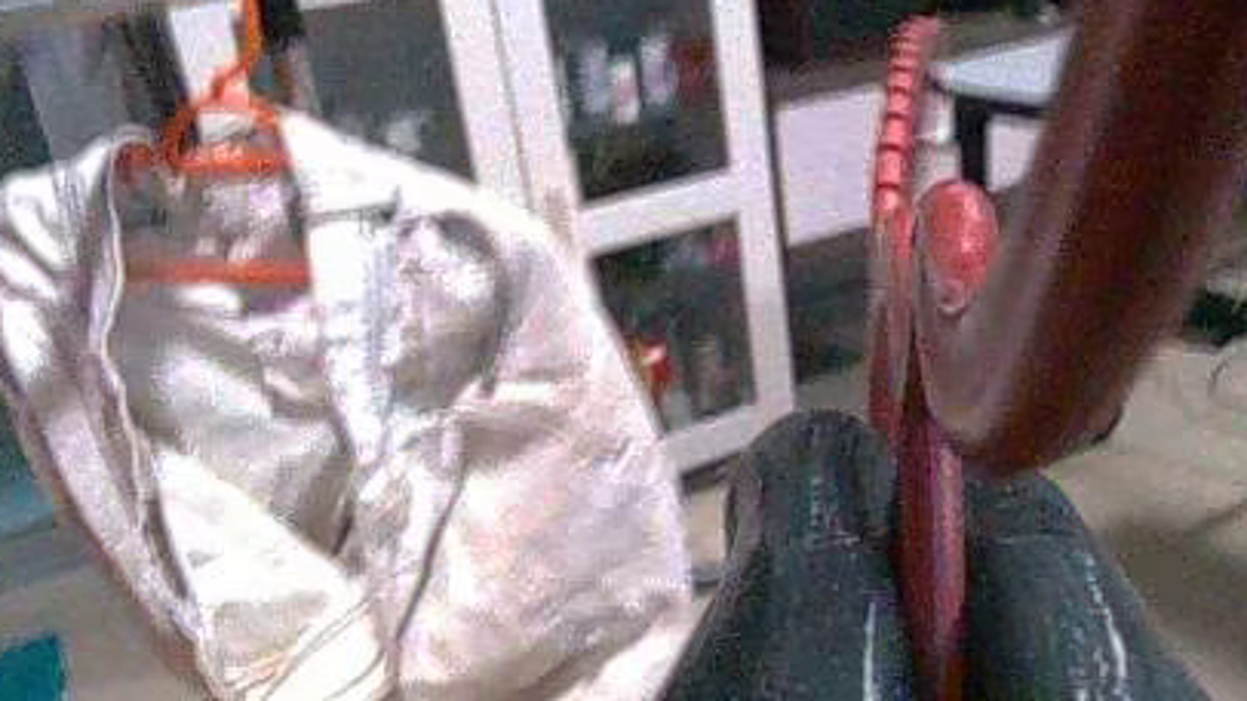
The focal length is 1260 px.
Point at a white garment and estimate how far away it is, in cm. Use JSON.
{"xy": [296, 438], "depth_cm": 65.2}
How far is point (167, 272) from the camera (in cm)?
65.4
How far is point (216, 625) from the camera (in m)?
0.648
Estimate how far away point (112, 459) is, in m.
0.644
